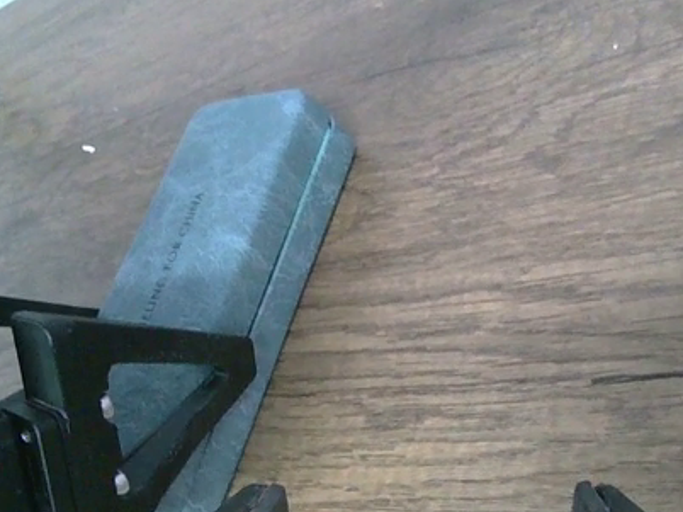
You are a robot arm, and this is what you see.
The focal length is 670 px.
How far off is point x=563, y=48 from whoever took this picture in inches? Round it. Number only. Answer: 9
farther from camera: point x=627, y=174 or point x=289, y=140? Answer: point x=289, y=140
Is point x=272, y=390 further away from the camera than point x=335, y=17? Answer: Nope
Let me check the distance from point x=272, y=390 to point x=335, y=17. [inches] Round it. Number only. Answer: 7
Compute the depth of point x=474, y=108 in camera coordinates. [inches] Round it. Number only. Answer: 10
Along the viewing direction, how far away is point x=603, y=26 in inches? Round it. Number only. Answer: 9
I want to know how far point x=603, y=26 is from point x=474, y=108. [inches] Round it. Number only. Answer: 2
